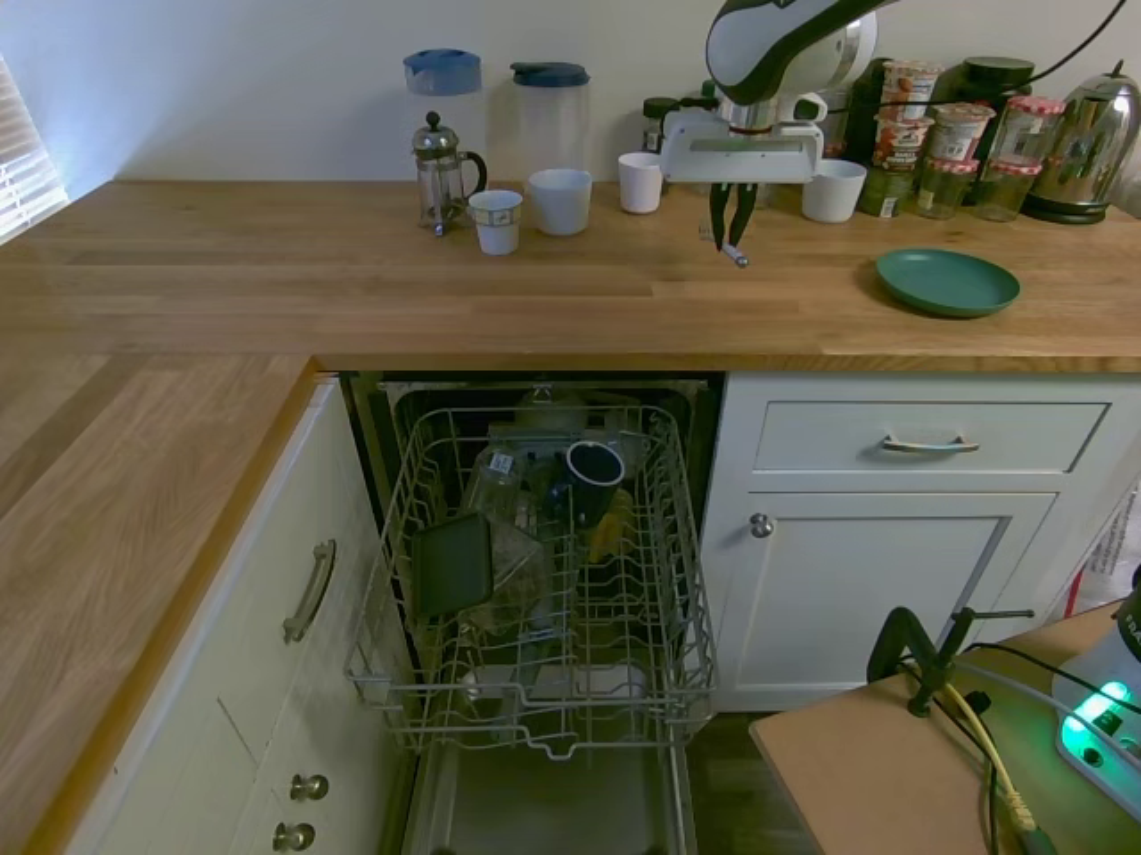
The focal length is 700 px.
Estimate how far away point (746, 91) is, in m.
0.693
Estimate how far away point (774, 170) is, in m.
0.886
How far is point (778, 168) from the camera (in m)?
0.884
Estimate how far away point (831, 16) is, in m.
0.598
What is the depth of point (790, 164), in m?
0.883
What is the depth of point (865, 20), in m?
0.698
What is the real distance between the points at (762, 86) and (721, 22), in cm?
7.4
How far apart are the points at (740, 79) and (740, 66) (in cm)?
1.1
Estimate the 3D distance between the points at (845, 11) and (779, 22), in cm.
6.5
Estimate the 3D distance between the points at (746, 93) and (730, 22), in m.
0.065
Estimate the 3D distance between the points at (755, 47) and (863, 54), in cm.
13.7
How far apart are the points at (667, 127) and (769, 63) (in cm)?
21.0
